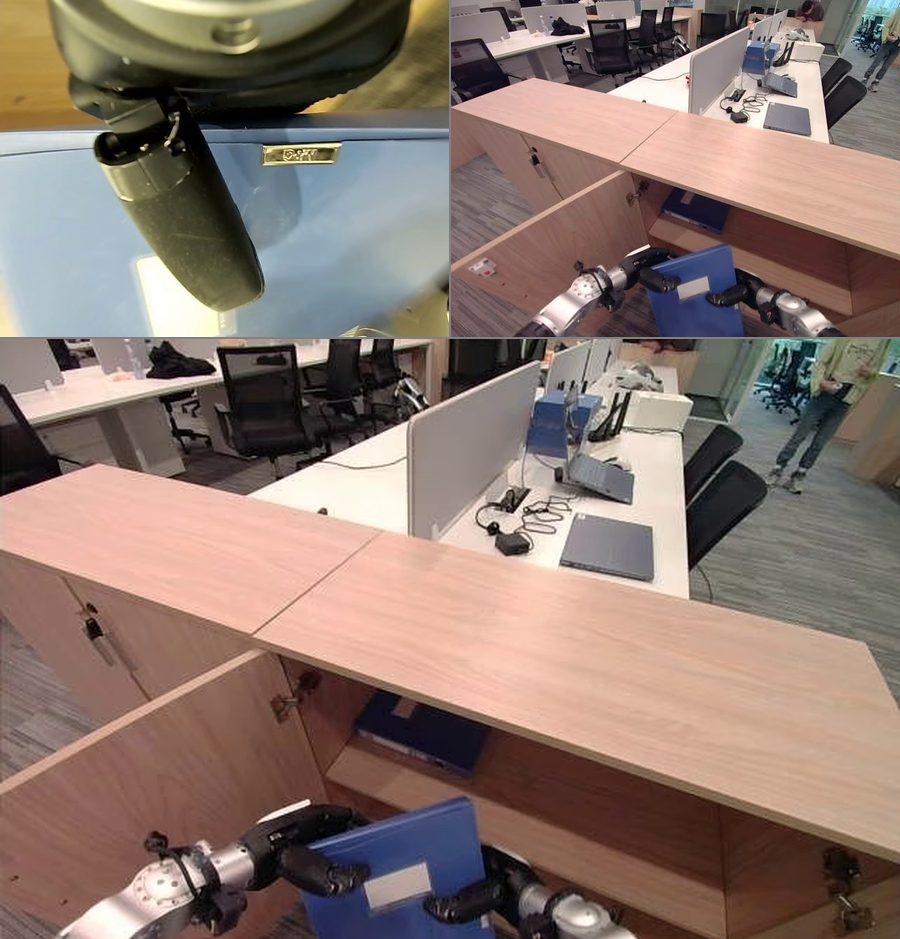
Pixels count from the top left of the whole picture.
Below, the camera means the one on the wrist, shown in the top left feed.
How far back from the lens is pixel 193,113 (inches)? ~3.4 in.
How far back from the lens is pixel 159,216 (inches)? ~2.4 in.
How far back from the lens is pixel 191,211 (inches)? ~2.5 in.
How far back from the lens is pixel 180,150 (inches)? ~2.2 in.
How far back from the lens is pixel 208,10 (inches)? ~1.5 in.
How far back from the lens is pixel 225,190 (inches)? ~2.8 in.
